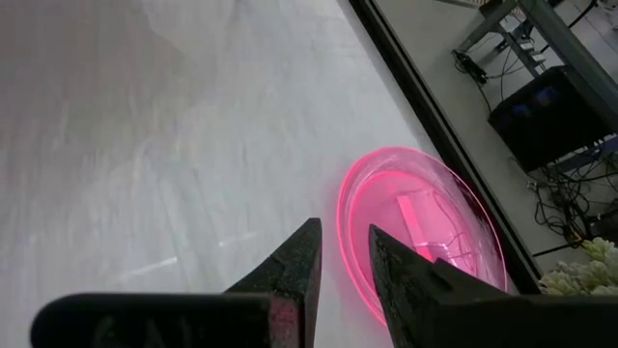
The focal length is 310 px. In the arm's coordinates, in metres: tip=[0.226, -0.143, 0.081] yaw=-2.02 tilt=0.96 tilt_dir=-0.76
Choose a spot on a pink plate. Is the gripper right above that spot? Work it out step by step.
Pink plate: at (419, 227)
Where the gripper would land: (265, 280)
Error right in the picture ≈ 0.122 m
Error up in the picture ≈ 0.051 m
Picture right, in the arm's axes = (cos(yaw), sin(yaw)) = (cos(-2.02), sin(-2.02)) = (-0.434, -0.901)
Picture up, in the arm's axes = (-sin(yaw), cos(yaw)) = (0.901, -0.434)
Move = error right * picture right + error up * picture up = 0.122 * (-0.434, -0.901) + 0.051 * (0.901, -0.434) = (-0.007, -0.132) m
Target = tip + move = (0.226, -0.143) + (-0.007, -0.132) = (0.219, -0.275) m
Length of the move = sqrt((-0.007)^2 + (-0.132)^2) = 0.132 m
Lined up (within 0.02 m)? 0.132 >= 0.02, so no
